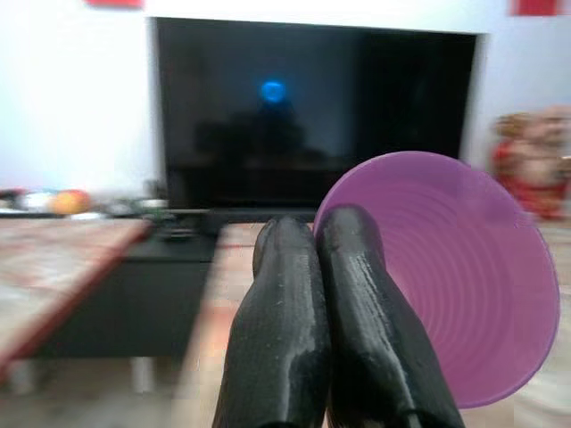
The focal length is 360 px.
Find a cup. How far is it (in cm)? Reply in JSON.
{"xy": [454, 285], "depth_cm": 13.7}
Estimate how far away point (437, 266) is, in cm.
14.3
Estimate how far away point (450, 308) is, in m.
0.136
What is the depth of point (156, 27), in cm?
103.1
